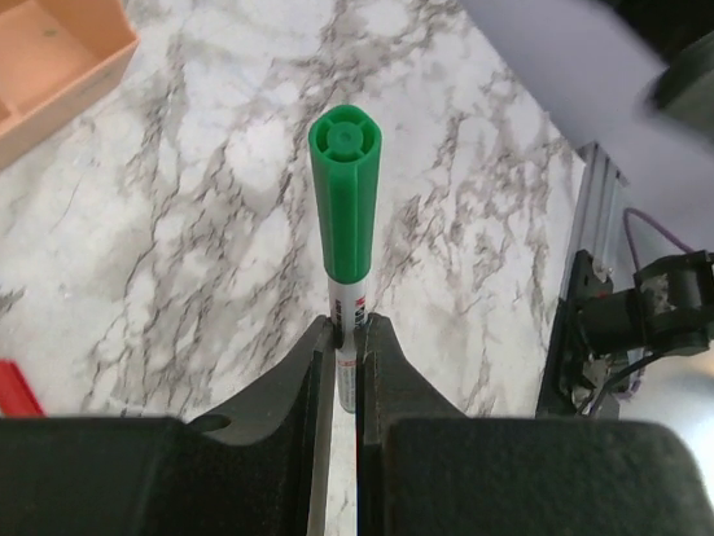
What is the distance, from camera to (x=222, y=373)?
0.973 ft

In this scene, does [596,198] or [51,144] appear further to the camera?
[596,198]

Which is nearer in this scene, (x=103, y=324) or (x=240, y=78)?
(x=103, y=324)

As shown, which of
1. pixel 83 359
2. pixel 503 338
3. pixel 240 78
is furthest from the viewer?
pixel 503 338

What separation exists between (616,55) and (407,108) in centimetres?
33.0

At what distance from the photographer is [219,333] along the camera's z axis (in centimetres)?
30.2

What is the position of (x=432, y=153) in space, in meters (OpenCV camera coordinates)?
(0.072, -0.109, 0.482)

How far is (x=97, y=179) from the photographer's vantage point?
0.937 ft

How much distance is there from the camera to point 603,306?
52.0 centimetres

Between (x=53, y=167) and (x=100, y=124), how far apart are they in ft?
0.13

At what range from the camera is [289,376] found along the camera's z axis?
3.88 inches

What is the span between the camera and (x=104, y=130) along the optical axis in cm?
29.6

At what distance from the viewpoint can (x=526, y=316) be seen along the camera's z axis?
0.50m

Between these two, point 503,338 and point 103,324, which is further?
point 503,338

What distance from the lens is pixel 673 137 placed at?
0.67 metres

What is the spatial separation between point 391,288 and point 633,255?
462mm

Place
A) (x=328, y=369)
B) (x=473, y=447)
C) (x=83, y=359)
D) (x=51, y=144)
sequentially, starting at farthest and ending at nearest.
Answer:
1. (x=51, y=144)
2. (x=83, y=359)
3. (x=328, y=369)
4. (x=473, y=447)

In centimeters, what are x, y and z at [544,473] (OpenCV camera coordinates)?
(1.2, 1.3, 3.3)

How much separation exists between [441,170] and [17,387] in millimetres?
374

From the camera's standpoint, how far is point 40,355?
0.25 metres

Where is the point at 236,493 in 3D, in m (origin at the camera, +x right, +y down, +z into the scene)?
(-0.010, 0.018, 0.040)

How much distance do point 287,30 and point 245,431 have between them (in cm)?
40.6

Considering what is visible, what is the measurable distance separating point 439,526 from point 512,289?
0.49 m
